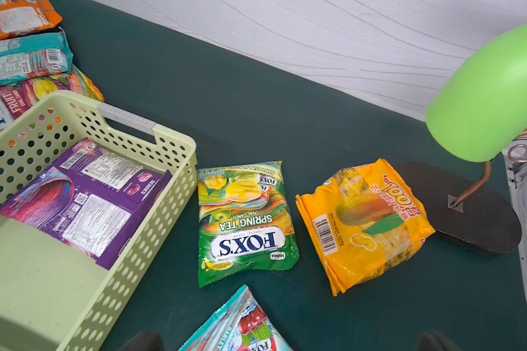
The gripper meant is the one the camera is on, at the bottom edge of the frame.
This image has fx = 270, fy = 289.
sideways move to the pale green basket @ column 8, row 309 (centimeters) ... left by 31.3
lateral gap from the jaws to the purple candy bag @ column 88, row 200 (centimeters) ... left by 26.3
fingertip plane to the purple candy bag @ column 88, row 200 (centimeters) ... 24.6
